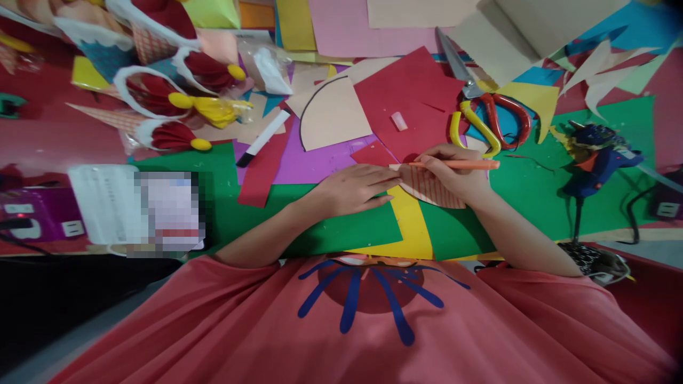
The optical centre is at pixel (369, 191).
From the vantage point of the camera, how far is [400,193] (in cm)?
26.1

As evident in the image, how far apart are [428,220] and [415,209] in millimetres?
32

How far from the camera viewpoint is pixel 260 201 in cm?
26.0

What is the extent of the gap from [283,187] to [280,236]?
9.5 cm

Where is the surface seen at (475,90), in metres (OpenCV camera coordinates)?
(0.144, -0.183, 0.231)

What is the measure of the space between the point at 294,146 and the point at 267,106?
0.258ft

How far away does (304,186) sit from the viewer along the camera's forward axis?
259 mm

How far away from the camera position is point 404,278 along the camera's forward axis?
212 mm

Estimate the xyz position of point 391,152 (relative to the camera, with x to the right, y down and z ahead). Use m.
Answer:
(0.032, -0.077, 0.248)

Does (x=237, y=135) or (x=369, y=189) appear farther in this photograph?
(x=237, y=135)

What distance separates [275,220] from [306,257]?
10.9 centimetres

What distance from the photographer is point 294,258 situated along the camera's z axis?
28.4cm

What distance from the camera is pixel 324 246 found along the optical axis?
279 mm

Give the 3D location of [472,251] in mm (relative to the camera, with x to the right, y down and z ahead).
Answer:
(178, 136, 292)

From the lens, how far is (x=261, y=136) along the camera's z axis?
239mm

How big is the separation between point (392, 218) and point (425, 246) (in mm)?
93

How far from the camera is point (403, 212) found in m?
0.269

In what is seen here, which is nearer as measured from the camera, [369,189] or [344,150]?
[369,189]

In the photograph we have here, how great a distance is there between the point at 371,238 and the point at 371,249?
31mm

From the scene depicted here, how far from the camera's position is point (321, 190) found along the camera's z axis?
0.218 m
